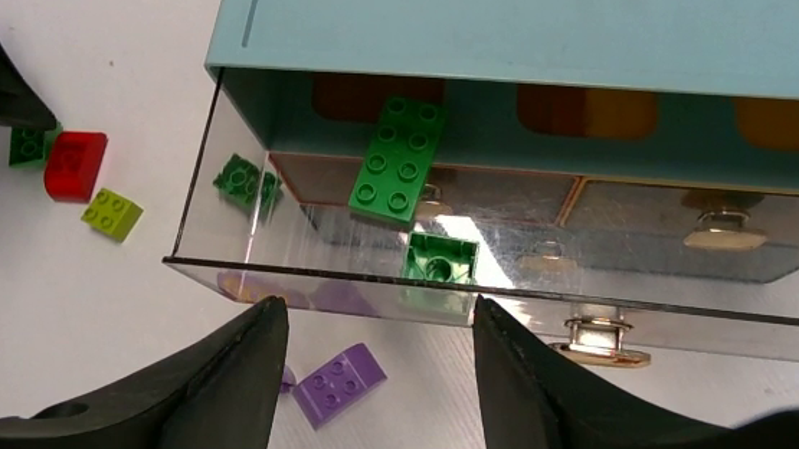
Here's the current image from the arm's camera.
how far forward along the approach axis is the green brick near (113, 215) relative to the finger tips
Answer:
around 221 mm
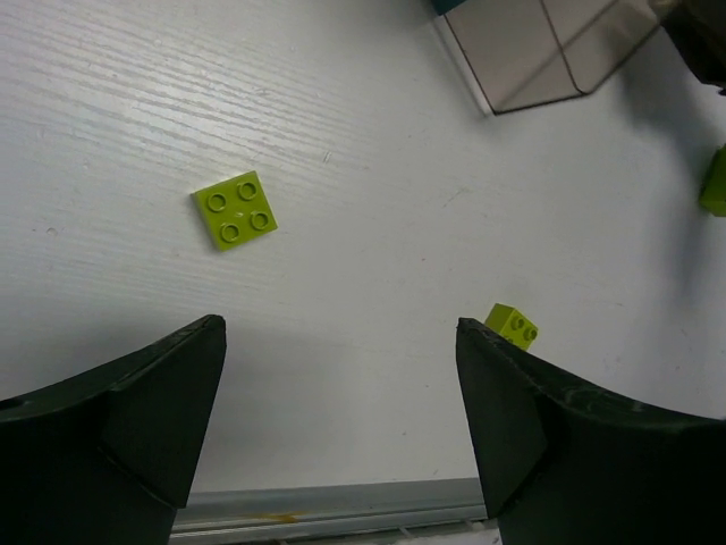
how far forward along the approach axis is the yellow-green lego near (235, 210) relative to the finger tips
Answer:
around 82 mm
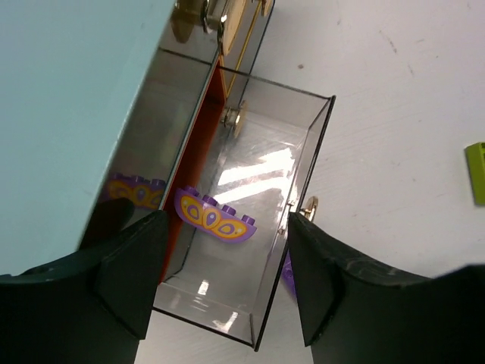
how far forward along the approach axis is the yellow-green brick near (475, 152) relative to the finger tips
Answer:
around 145 mm
